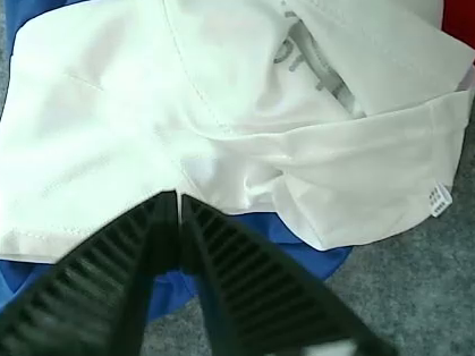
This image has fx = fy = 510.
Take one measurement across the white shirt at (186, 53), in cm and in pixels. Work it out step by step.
Physical size ≈ 20.9 cm
Edges: (14, 53), (474, 53)
Apparent size = 474 - 14 = 460 px
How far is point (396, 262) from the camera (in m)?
0.26
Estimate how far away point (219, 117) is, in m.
0.23
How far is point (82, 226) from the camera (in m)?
0.23
